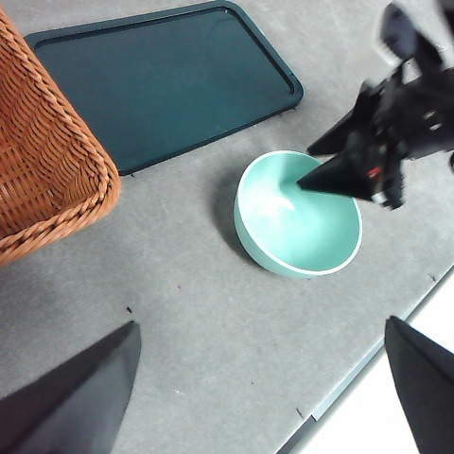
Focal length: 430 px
For the bowl near (x=281, y=228), what's the left/right correction for the gripper?
Answer:
I'd say 1.6 cm to the right.
For the basket near (x=31, y=181), what's the left/right correction for the gripper?
Answer:
I'd say 18.3 cm to the left.
For the black tray near (x=164, y=79), what's the left/right correction for the gripper?
Answer:
I'd say 10.4 cm to the left.
what's the forward distance to the basket near (x=31, y=181) from the fingertips along the gripper's axis
Answer:
22.4 cm along the approach axis.
Wrist camera view: which way, up or down, to aim the gripper at the black tray near (x=164, y=79)?
Answer:
Up, in the image.
